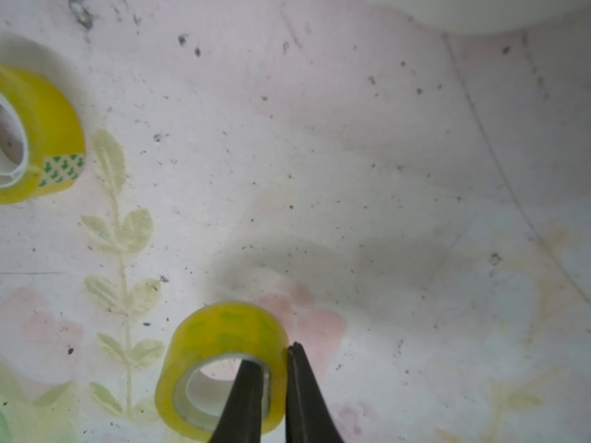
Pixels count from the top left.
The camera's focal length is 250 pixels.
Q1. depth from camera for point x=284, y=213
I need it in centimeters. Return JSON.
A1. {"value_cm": 10.3}

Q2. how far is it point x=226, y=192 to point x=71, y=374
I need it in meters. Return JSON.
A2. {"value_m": 0.146}

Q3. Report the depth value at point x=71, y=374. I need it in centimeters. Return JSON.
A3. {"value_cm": 13.5}

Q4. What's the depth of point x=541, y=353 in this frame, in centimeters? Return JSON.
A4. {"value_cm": 12.2}

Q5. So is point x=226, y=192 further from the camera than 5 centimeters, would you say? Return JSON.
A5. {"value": true}

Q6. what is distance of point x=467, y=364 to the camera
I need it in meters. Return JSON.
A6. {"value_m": 0.125}

